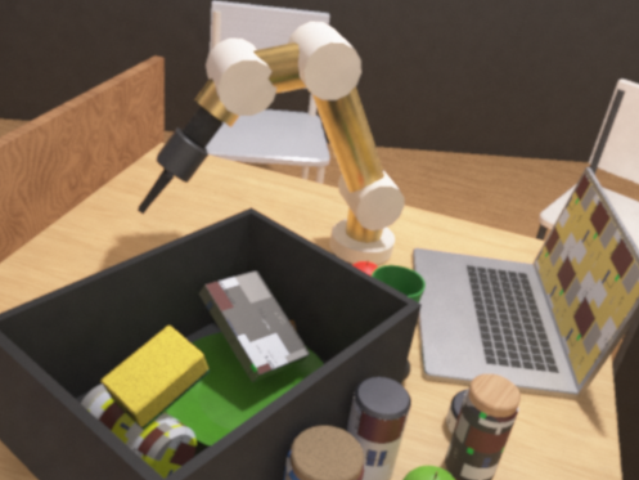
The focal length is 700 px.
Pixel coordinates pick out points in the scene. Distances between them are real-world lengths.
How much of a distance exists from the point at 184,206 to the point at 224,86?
1.186 ft

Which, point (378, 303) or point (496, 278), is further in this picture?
point (496, 278)

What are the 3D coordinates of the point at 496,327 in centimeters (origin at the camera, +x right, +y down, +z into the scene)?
(28.3, 14.0, 110.5)

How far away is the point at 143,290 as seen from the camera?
2.958ft

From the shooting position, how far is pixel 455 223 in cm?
140.5

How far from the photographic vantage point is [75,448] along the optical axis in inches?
26.96

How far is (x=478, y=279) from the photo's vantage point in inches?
47.93

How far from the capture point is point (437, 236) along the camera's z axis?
1.352 meters

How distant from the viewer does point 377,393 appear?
793 millimetres

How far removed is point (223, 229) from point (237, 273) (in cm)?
9.5

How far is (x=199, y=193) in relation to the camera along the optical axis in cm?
137.8

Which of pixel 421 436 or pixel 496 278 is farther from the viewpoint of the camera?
pixel 496 278

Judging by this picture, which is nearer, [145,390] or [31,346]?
[145,390]

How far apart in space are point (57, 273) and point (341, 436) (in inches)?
23.49

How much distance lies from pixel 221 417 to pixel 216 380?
0.067 metres

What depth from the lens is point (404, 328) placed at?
2.809 ft

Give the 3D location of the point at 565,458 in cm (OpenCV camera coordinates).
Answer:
(32.2, 28.7, 90.3)
